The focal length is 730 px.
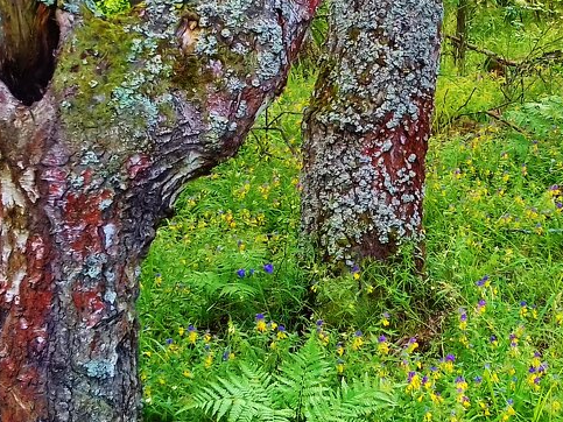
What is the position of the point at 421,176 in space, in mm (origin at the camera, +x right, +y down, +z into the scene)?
(687, -168, 3544)

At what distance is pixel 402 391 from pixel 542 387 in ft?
1.82

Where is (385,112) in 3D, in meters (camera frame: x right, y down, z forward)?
(0.48, -0.46, 3.37)

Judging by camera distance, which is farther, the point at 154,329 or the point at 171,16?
the point at 154,329

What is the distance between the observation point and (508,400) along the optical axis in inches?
106

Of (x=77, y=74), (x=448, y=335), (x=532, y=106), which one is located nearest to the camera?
(x=77, y=74)

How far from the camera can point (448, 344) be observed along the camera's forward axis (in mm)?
3189

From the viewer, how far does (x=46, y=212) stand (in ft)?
7.12

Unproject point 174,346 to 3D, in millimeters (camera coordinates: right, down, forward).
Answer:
(-417, 546, 3155)

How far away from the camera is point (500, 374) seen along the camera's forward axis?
2.82m

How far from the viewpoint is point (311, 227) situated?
11.8 feet

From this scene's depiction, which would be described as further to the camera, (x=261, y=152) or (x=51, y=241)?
(x=261, y=152)

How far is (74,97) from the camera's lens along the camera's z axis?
2.13 m

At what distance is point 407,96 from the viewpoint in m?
3.38

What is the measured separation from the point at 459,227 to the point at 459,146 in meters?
1.37

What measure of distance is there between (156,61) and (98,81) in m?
0.17

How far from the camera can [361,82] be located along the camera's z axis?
3362 millimetres

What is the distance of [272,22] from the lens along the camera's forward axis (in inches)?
87.3

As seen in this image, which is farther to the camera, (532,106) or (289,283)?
(532,106)

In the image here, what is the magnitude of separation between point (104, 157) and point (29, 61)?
379 mm

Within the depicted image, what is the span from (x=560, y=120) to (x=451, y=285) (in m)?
2.16

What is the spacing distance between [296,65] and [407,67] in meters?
4.50

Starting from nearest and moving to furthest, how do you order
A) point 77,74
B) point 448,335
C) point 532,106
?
point 77,74, point 448,335, point 532,106
